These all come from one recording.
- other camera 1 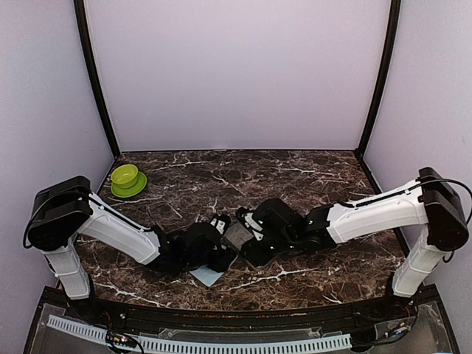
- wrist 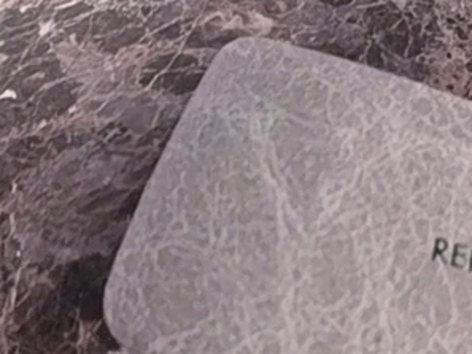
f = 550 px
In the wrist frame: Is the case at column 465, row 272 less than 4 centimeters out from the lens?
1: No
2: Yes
1
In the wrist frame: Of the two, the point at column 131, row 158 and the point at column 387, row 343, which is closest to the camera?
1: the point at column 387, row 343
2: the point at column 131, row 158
1
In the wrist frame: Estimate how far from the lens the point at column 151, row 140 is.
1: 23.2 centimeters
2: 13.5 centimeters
2
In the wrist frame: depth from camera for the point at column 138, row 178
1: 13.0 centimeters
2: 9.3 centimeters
1
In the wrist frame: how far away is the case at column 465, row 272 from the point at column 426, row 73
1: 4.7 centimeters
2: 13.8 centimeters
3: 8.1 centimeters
3
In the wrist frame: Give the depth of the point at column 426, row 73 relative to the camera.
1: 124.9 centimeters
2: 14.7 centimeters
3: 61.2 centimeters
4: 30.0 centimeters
2
